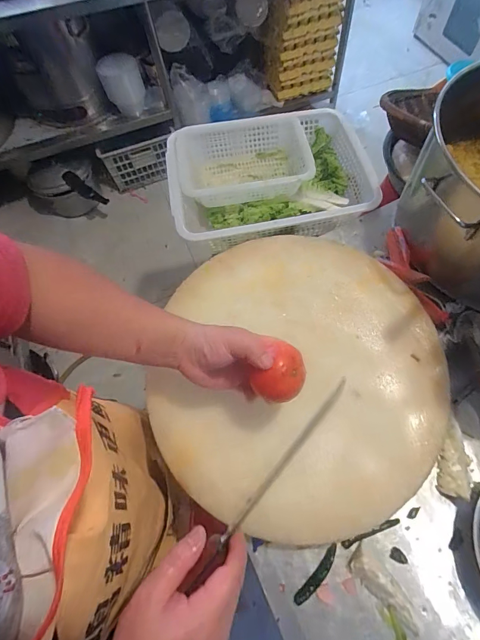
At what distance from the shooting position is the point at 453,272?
1.694ft

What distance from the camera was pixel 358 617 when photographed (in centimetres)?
42.4

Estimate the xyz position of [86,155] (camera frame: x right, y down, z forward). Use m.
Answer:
(-0.620, -0.690, 1.419)

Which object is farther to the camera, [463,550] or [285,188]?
[285,188]

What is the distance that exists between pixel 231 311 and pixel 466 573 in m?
0.421

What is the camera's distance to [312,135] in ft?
2.447

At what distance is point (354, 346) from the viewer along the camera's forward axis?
50.2 cm

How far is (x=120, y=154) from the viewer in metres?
1.459

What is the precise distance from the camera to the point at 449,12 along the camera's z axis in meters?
1.676

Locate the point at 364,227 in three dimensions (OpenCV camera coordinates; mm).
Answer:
(232, -174, 611)

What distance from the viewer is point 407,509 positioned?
458 millimetres

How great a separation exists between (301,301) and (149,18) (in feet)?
3.706

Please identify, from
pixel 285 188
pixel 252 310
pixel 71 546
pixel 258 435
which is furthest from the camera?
pixel 285 188

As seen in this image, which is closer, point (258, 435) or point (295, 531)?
point (295, 531)

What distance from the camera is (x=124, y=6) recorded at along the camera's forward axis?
0.972 meters

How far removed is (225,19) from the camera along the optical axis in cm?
117.5

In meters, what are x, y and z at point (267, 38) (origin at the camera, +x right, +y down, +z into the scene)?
(0.113, -1.159, 1.281)

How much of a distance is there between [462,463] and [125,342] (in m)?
0.436

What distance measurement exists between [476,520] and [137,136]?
5.232ft

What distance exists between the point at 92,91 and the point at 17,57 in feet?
0.818

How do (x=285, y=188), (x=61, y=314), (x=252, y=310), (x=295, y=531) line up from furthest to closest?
(x=285, y=188)
(x=252, y=310)
(x=295, y=531)
(x=61, y=314)

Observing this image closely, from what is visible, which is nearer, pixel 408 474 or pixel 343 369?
pixel 408 474

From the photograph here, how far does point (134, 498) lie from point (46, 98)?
1.377 m
